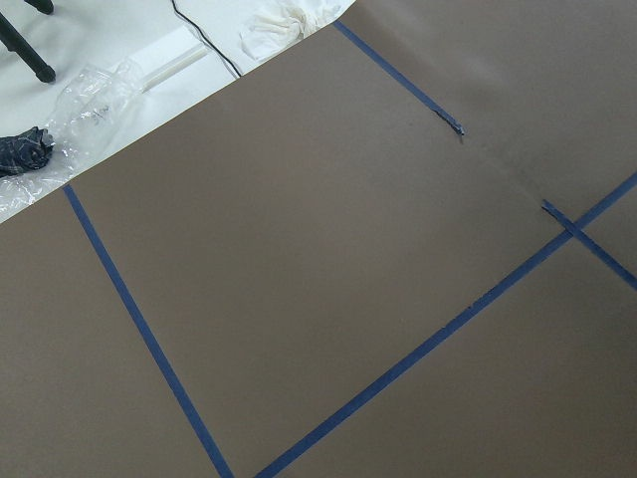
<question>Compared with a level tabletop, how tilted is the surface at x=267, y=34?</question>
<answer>11 deg</answer>
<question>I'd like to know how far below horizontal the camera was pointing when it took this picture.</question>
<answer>64 deg</answer>
